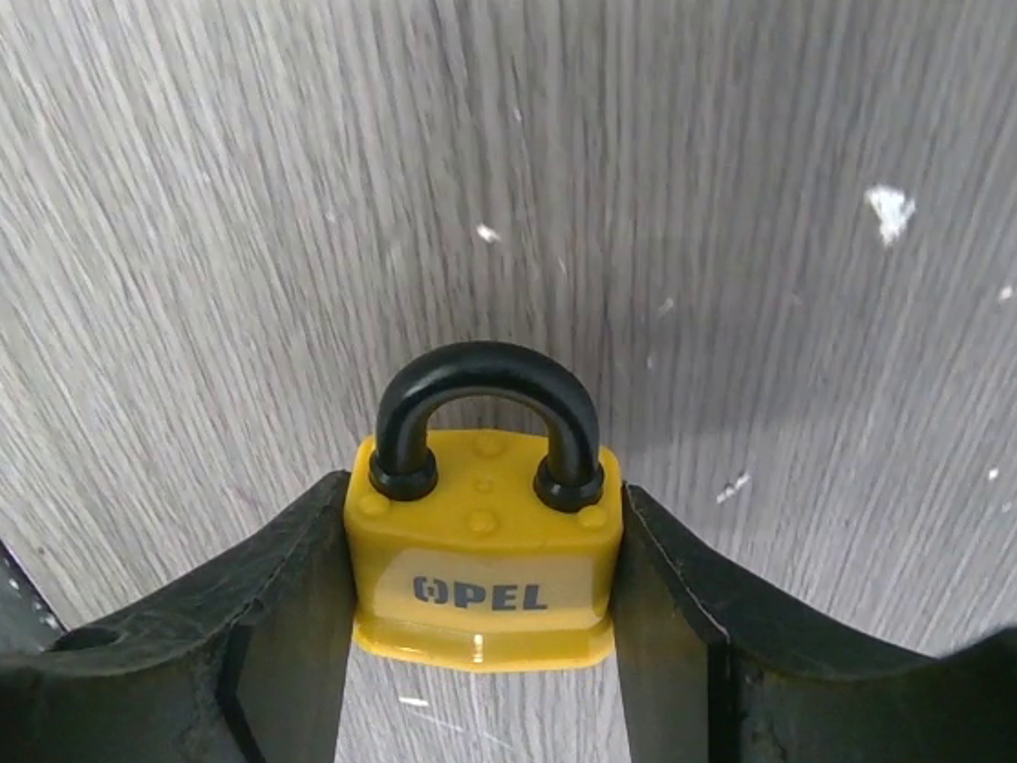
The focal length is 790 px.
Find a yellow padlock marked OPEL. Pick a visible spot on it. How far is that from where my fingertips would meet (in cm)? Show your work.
Where the fingertips would meet: pixel (485, 494), depth ≈ 14.9 cm
Yellow padlock marked OPEL: pixel (483, 507), depth ≈ 12.5 cm
Forward = object depth - fingertip depth = 12.5 - 14.9 = -2.4 cm
Right of the fingertips ≈ 0.0 cm
Down from the fingertips ≈ -0.1 cm
Distance = sqrt(forward^2 + right^2 + down^2) = sqrt((-2.4)^2 + 0.0^2 + (-0.1)^2) = 2.4 cm
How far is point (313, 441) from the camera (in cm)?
16.6
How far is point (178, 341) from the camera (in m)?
0.15
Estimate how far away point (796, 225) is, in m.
0.13
